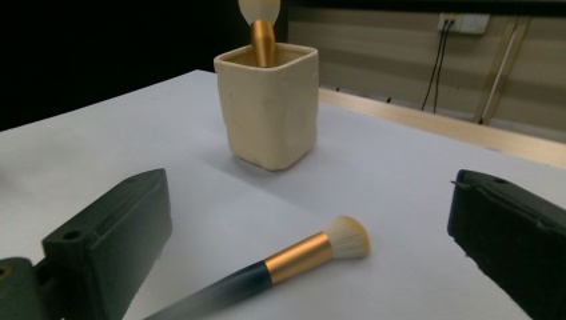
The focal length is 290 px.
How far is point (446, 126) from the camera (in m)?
0.404
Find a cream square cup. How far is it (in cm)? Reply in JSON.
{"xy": [267, 106], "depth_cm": 25.1}
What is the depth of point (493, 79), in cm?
117.9
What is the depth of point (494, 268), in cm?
7.1
